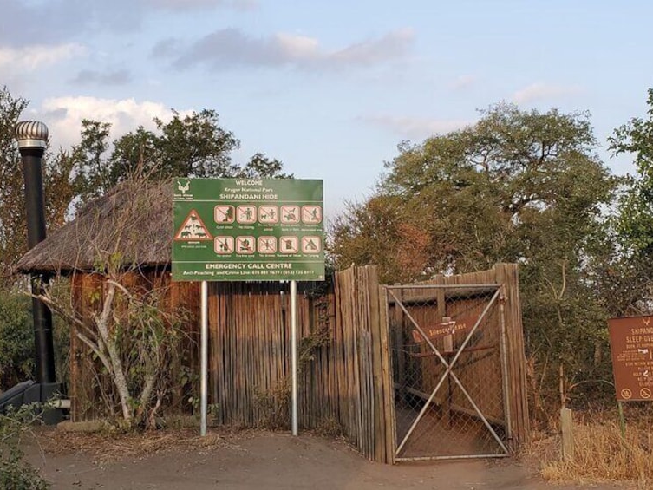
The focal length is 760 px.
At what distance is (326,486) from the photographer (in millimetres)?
8110

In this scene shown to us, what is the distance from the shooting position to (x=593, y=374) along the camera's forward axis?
1246 cm

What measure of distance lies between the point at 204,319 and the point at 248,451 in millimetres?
1933

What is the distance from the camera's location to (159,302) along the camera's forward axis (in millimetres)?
11140

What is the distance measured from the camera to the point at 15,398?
1332 centimetres

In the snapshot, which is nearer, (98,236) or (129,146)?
(98,236)

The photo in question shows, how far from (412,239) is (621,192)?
354 inches

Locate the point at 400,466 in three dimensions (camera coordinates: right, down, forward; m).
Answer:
(0.86, 2.59, 8.86)

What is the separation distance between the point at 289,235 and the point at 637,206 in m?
5.24

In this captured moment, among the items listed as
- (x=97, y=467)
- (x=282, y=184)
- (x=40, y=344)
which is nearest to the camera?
(x=97, y=467)

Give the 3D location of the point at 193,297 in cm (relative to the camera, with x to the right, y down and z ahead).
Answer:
(-206, 81, 1173)

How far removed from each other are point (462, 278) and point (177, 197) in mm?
4145

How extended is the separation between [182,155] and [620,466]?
77.6 ft

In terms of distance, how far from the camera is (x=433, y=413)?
11.8 metres

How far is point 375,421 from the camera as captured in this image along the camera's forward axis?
8.99 m

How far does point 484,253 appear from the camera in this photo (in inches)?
695

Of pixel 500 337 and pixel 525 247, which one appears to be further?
pixel 525 247

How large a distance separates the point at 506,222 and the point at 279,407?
12596 millimetres

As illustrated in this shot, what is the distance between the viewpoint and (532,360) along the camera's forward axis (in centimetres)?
1154

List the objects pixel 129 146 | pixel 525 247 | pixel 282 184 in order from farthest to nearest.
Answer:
1. pixel 129 146
2. pixel 525 247
3. pixel 282 184

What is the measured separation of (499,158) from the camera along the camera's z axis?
29.1 meters

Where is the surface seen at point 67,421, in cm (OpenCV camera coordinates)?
(-402, 273, 1167)

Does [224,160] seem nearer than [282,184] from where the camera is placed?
No
